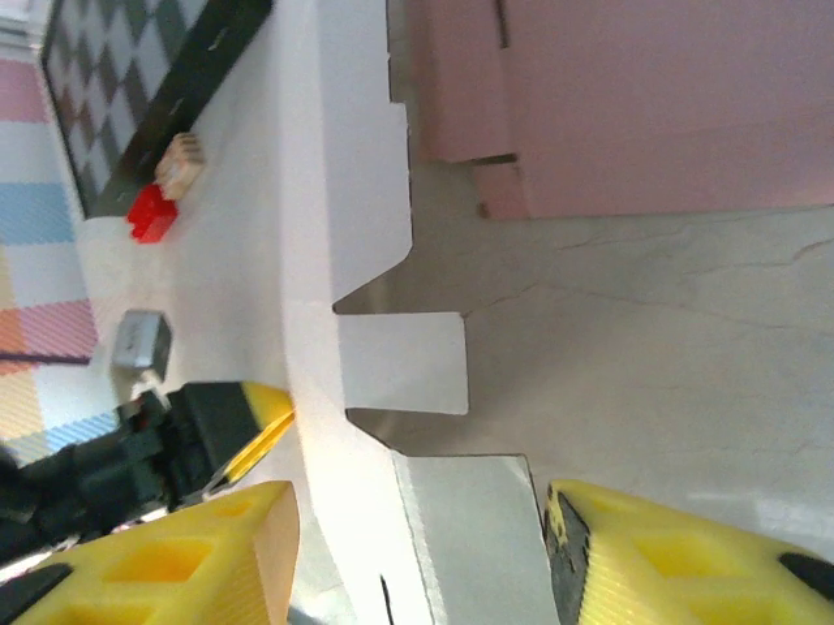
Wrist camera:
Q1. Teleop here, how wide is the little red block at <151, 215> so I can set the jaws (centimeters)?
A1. 3.5cm.

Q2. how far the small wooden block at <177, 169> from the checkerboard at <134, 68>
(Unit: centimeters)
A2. 7.7cm.

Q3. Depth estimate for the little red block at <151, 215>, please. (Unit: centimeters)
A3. 45.4cm.

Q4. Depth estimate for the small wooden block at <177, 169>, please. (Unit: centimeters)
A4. 41.4cm.

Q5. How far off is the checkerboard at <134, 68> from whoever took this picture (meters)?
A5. 0.374m.

